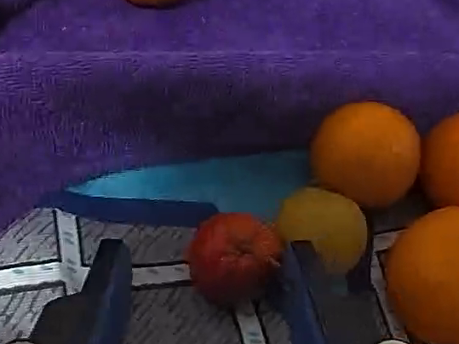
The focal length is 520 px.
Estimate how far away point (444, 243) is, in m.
0.123
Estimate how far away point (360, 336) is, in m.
0.081
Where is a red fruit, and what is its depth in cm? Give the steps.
Location: (233, 257)
Opposite edges: (212, 302), (251, 215)
Size in pixels = √((251 − 212)² + (302 − 215)²) = 95 px
True size ≈ 2.3 cm
Distance = focal length × true size ÷ size in pixels = 520 × 2.3 ÷ 95 = 12.6 cm
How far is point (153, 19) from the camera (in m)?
0.181
